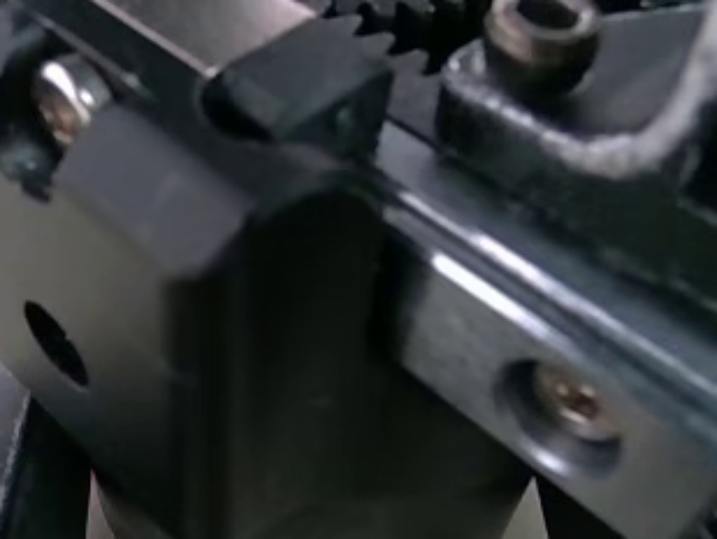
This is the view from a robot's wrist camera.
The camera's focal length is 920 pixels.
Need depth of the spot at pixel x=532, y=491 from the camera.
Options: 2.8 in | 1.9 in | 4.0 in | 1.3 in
4.0 in
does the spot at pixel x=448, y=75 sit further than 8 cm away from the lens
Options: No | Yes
No
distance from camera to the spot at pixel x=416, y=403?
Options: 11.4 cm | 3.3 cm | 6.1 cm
6.1 cm
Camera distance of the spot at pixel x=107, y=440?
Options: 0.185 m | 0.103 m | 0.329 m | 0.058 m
0.058 m
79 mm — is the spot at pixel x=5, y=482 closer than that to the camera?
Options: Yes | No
Yes
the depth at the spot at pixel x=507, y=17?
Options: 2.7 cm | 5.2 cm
5.2 cm
